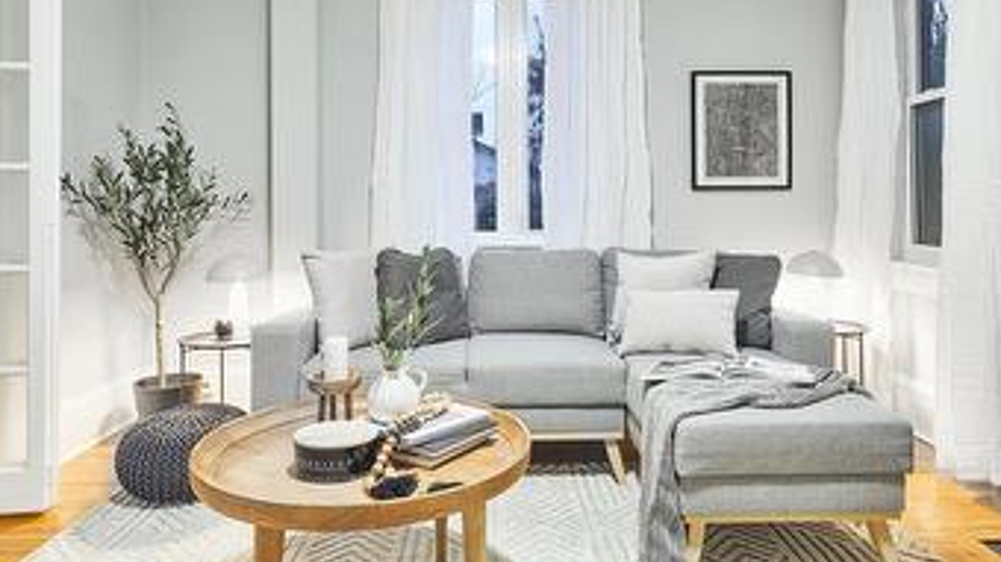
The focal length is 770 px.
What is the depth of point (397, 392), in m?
2.211
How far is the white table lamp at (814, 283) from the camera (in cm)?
388.0
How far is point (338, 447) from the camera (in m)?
1.888
